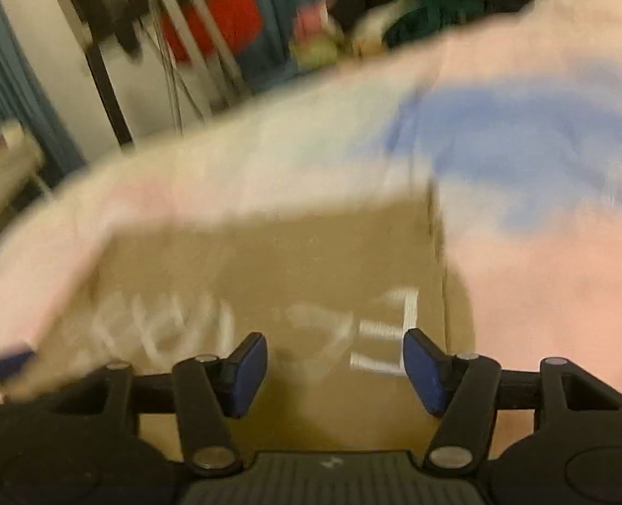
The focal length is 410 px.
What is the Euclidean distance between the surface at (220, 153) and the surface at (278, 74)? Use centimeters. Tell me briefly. It comes to 101.8 cm.
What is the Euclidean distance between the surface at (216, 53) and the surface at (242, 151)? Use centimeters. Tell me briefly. It comes to 85.5 cm.
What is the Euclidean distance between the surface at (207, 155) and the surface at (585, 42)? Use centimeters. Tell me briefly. It comes to 45.9 cm.
